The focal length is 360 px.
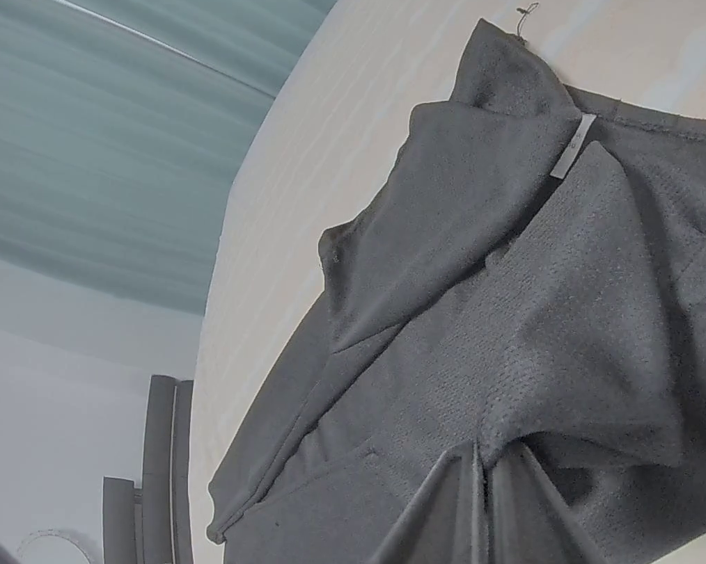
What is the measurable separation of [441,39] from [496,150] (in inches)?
6.90

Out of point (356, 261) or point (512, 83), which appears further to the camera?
point (356, 261)

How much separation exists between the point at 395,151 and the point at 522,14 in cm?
13.1

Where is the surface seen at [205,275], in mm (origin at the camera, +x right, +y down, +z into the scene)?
(-937, -32, 2340)

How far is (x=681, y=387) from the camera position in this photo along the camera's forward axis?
0.225 feet

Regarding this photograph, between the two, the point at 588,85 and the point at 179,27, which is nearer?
the point at 588,85

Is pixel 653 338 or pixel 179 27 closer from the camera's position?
pixel 653 338

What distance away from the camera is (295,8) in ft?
4.068

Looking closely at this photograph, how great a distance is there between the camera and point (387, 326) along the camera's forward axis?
195 millimetres

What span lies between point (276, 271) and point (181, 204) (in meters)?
1.716

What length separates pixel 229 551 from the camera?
1.302 ft

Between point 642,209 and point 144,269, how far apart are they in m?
2.562

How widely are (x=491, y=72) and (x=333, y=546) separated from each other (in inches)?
11.26

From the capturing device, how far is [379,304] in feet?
0.646

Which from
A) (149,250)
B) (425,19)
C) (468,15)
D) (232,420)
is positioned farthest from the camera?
(149,250)

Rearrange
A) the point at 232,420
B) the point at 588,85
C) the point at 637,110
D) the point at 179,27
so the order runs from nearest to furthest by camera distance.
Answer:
the point at 637,110, the point at 588,85, the point at 232,420, the point at 179,27

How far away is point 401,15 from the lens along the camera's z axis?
0.362 metres

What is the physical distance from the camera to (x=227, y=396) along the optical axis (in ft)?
1.840

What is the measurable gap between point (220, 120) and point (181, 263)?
98.6cm

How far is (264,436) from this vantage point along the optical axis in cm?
32.5

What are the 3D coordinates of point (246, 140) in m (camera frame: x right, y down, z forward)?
(-0.524, -0.642, 1.668)

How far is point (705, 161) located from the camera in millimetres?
70

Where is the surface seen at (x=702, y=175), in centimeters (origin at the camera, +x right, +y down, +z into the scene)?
(9.9, -3.1, 6.9)
